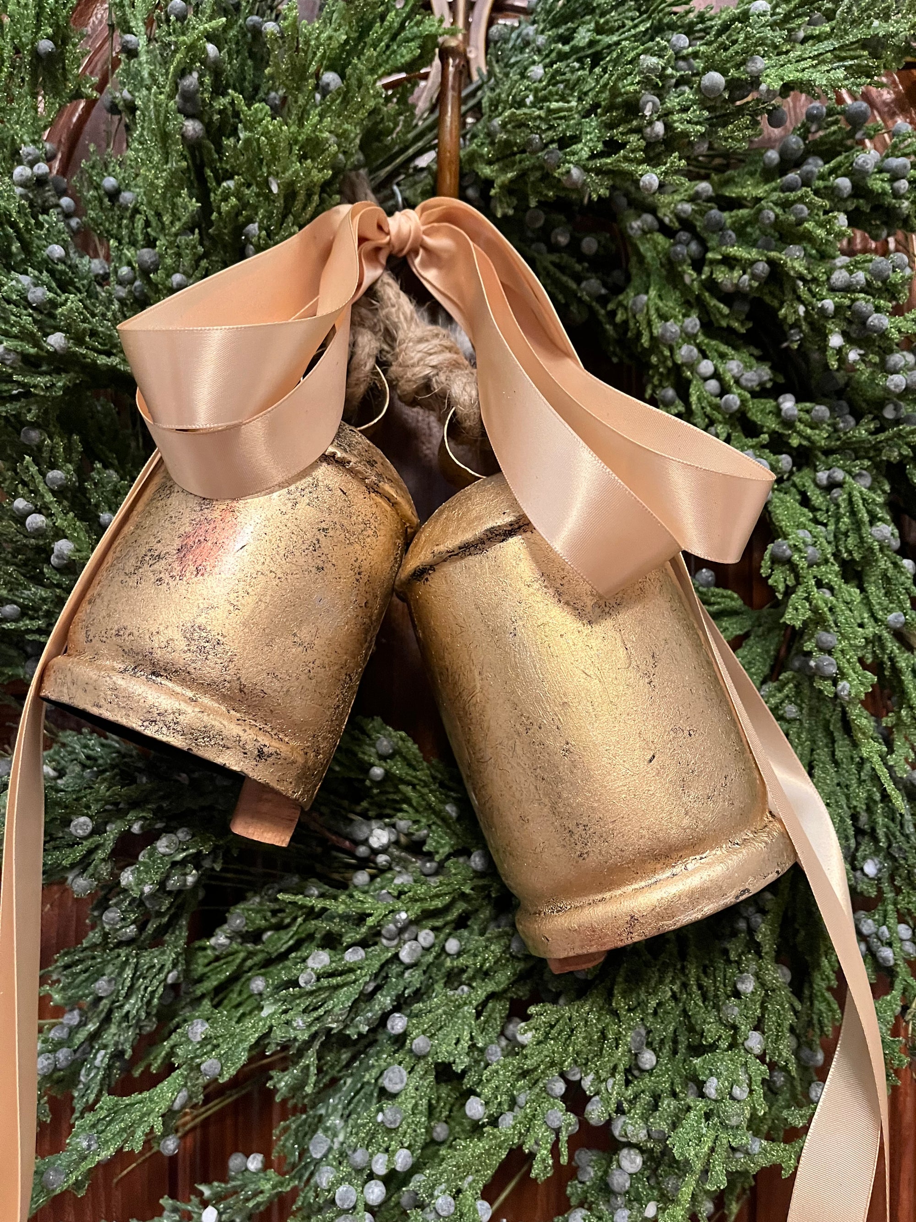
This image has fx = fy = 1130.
> Guess how far the bell rim near 185,726 is from the lens. Use centimetres.
35.0
> Which one is closer to the lens, the large gold bell near 585,736 or the spot at pixel 316,848, in this image?
large gold bell near 585,736
> Quick one: depth of the spot at pixel 831,244, in centimetres?
41.5
> What is the range offset of the spot at pixel 908,95 behind the spot at pixel 543,908, in centimetres?
8.6
